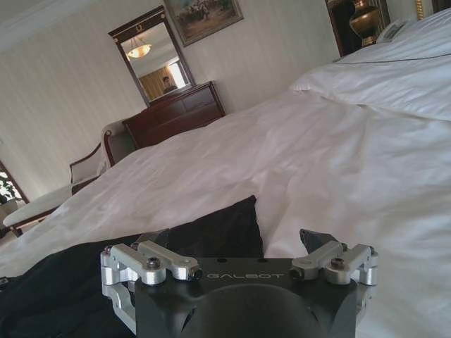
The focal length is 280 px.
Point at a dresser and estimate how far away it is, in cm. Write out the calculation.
Pixel: (187, 110)
Endpoints: (128, 132), (218, 98)
Size in the image = √((218 - 128)² + (132 - 98)²) = 96 px
Real size ≈ 115.5 cm
Distance from the camera = focal length × real size / size in the image = 280 × 115.5 / 96 = 336.9 cm
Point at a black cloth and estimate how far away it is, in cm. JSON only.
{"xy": [55, 299], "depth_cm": 38.9}
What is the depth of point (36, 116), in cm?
374.4
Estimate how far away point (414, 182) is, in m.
0.33
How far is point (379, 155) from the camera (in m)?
0.41
